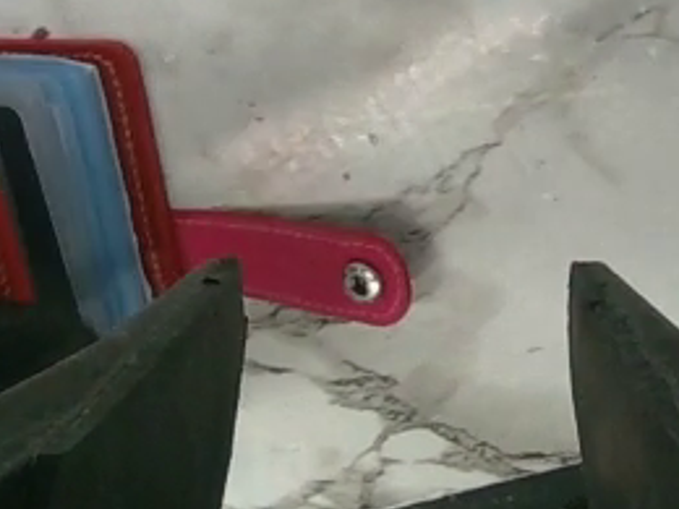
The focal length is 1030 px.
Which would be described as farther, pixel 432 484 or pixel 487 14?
pixel 432 484

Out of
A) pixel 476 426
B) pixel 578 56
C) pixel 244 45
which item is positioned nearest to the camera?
pixel 578 56

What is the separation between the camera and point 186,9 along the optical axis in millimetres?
204

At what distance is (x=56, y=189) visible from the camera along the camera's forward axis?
0.684 feet

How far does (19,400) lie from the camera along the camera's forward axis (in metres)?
0.10

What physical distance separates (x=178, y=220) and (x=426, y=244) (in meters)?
0.06

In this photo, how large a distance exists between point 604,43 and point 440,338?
0.263 ft

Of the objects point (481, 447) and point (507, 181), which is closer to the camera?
point (507, 181)

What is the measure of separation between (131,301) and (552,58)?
0.10 meters

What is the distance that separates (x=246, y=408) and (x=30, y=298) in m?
0.07

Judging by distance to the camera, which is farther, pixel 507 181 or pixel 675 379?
pixel 507 181

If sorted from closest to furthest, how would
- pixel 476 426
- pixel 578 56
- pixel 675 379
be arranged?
1. pixel 675 379
2. pixel 578 56
3. pixel 476 426

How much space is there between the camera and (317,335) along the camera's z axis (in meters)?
0.24

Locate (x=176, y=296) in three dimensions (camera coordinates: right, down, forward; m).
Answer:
(-0.021, 0.005, 0.135)

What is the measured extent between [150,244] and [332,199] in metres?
0.04

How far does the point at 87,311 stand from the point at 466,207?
0.08 meters

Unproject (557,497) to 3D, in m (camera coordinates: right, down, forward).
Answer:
(0.053, 0.059, 0.250)

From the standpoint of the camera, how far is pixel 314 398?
9.99 inches

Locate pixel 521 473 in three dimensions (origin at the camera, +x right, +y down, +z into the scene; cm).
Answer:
(4.4, 5.2, 24.8)

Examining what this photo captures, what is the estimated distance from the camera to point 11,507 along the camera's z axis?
3.08 inches

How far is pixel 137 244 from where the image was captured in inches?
8.93

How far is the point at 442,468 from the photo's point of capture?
25.4 centimetres

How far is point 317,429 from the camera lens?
0.26 m
